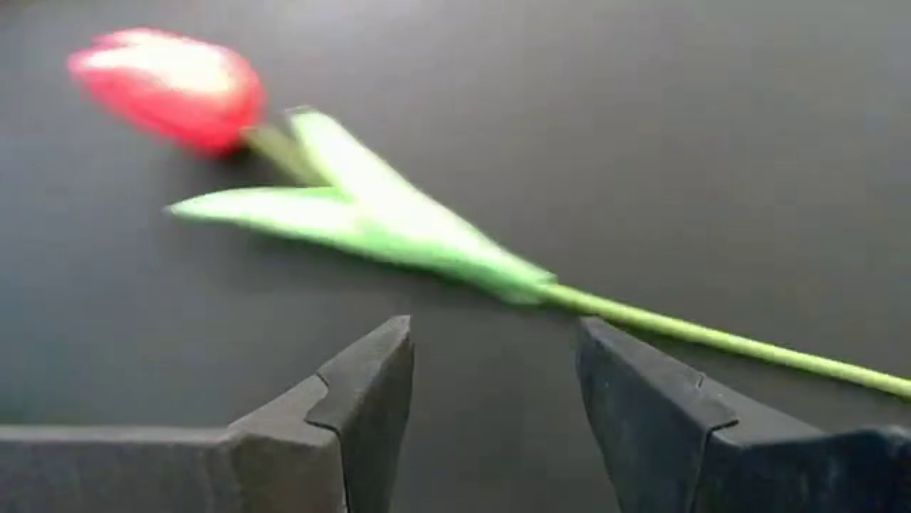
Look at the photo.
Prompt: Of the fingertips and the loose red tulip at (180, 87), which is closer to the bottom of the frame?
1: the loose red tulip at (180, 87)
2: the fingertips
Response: 2

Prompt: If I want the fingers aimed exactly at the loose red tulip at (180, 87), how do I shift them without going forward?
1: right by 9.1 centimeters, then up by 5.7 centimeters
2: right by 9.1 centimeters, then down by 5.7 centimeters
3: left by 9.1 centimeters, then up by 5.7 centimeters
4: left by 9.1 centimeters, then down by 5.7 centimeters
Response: 3

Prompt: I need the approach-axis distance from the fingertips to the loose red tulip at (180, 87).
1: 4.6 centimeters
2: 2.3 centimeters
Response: 1

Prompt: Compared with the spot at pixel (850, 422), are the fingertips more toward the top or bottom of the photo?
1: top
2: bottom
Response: 1

